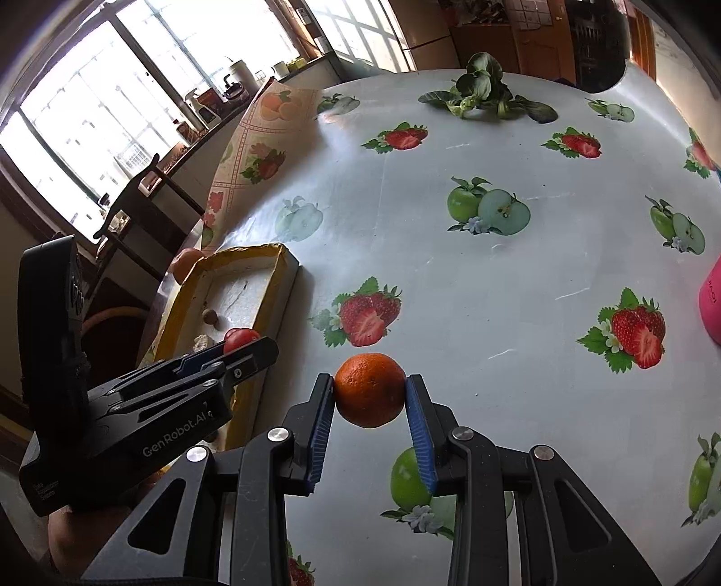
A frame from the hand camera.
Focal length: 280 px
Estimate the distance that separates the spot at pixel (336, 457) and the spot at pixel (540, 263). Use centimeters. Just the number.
24.5
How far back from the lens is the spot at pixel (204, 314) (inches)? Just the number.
13.1
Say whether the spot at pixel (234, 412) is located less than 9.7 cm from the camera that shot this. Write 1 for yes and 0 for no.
0
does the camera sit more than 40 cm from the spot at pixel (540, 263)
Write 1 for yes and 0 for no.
0
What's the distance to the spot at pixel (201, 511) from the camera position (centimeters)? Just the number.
4.5
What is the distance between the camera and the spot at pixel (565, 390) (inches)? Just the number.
6.2
